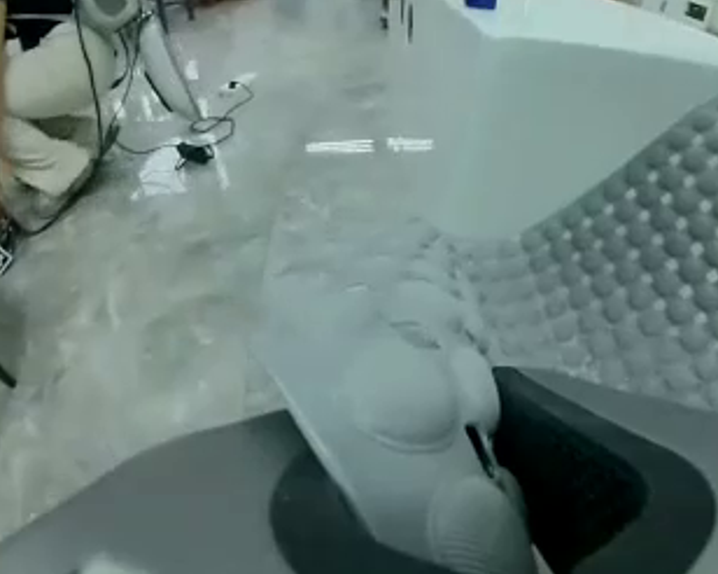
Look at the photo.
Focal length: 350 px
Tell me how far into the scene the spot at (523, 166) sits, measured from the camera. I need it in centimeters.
30cm.
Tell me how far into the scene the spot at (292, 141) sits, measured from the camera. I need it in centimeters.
119cm.
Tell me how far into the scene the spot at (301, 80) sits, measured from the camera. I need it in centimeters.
157cm.
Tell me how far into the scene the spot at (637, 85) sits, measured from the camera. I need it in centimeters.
21cm.
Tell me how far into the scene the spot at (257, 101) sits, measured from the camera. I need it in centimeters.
144cm.
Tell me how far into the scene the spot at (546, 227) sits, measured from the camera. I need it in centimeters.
34cm.
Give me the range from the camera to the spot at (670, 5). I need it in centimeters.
172cm.
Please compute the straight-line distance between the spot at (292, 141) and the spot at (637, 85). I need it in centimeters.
114cm.
